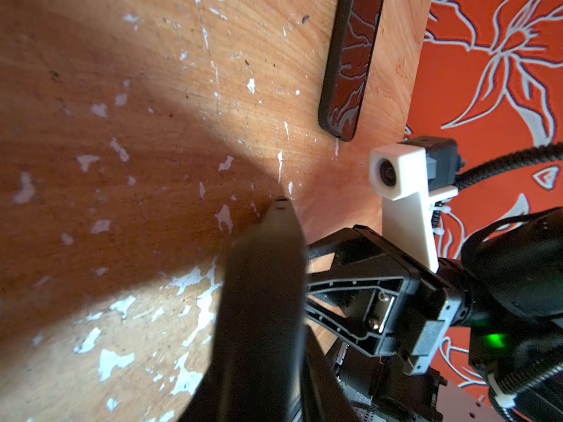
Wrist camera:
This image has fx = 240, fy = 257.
Less than 40 millimeters from the camera: is that where the surface at 1,368 is? (Y/N)
=> N
Which one is closer to the lens, the surface at 154,197 or the surface at 231,141, in this image?
=> the surface at 154,197
Determine whether the surface at 400,82 or the surface at 1,83 is closer to the camera.
=> the surface at 1,83
Distance of the surface at 466,129 from camera < 200 millimeters? (Y/N)
=> N
What is the distance between the camera and the surface at 112,320 in mm?
=> around 96 millimeters
Find the real distance, not the image one, between the surface at 1,368 and the surface at 231,141. In mm, please.
=> around 118 millimeters
